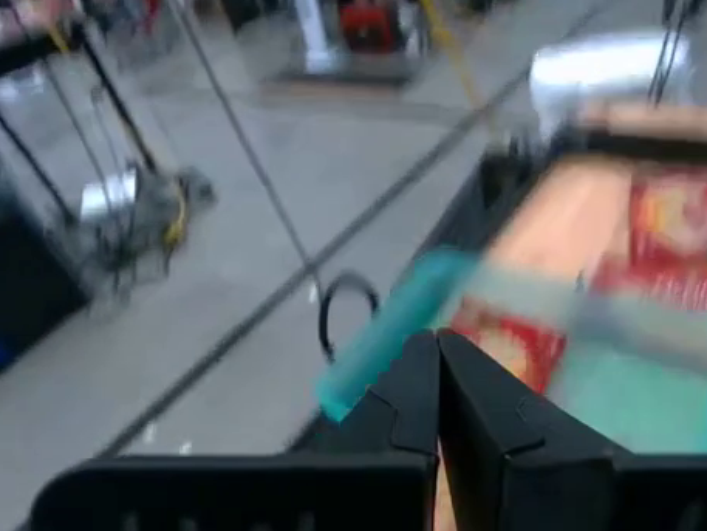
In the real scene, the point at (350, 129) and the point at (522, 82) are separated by 44 inches, point to point.
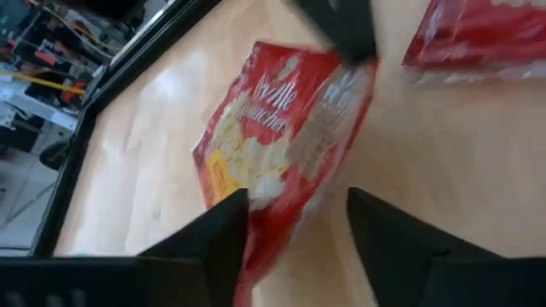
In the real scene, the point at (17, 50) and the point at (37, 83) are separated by 16 inches, point to point.
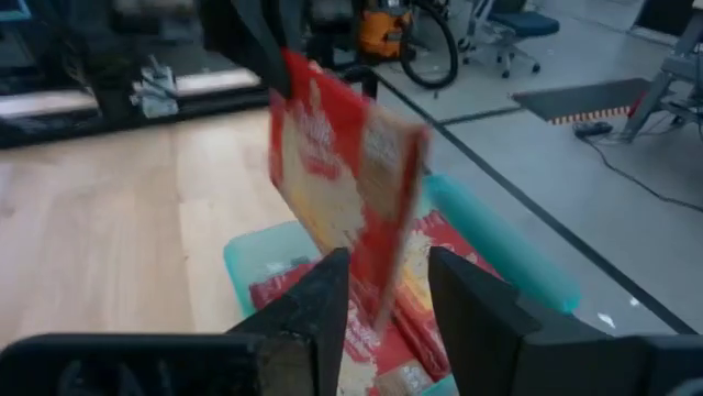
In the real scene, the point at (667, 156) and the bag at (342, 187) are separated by 109 inches, point to point.
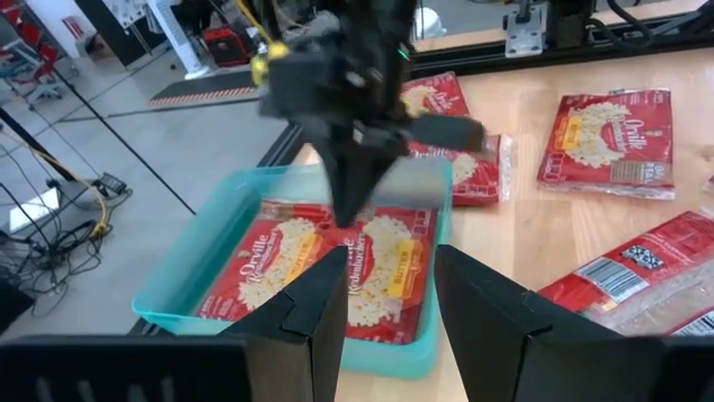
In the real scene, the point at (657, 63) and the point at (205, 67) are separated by 177 inches, point to point.
